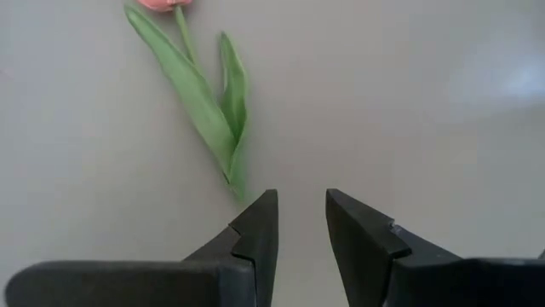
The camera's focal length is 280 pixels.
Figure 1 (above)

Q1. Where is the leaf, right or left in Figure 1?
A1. left

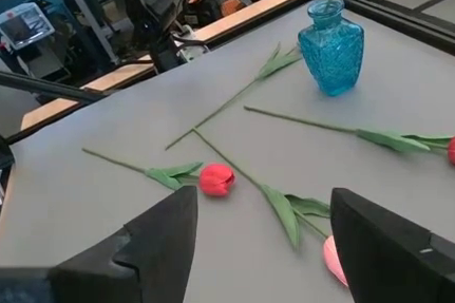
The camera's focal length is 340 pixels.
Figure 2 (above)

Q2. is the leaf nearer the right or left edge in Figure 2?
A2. right

